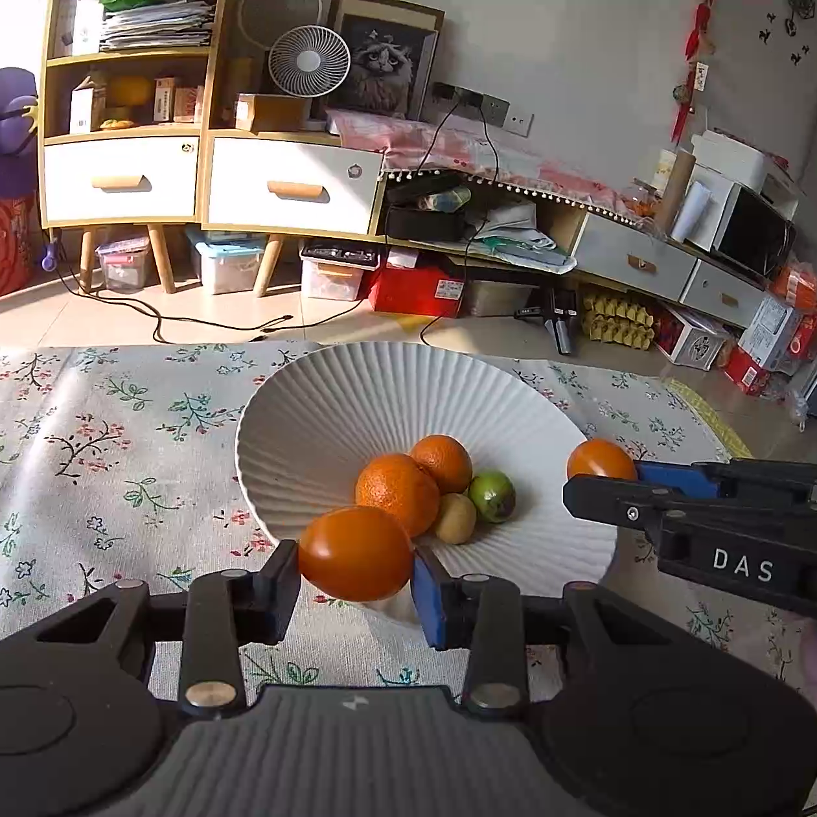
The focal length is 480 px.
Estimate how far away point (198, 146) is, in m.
0.815
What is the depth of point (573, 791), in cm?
4.0
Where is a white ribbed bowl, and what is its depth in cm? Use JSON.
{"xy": [343, 401], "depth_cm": 28.9}
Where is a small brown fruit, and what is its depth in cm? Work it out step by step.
Location: (455, 519)
Opposite edges: (450, 544), (463, 493)
Apparent span = sqrt((463 - 450)**2 + (544 - 493)**2) = 53 px
Physical span ~ 2.7 cm
Depth = focal length * physical span / apparent span = 480 * 2.7 / 53 = 24.5 cm
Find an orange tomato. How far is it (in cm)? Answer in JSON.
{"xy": [356, 550], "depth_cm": 13.5}
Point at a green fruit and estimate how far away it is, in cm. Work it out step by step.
Location: (492, 495)
Opposite edges: (480, 472), (506, 520)
Apparent span = sqrt((506 - 480)**2 + (520 - 472)**2) = 55 px
Physical span ~ 2.9 cm
Depth = focal length * physical span / apparent span = 480 * 2.9 / 55 = 25.3 cm
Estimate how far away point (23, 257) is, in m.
0.962
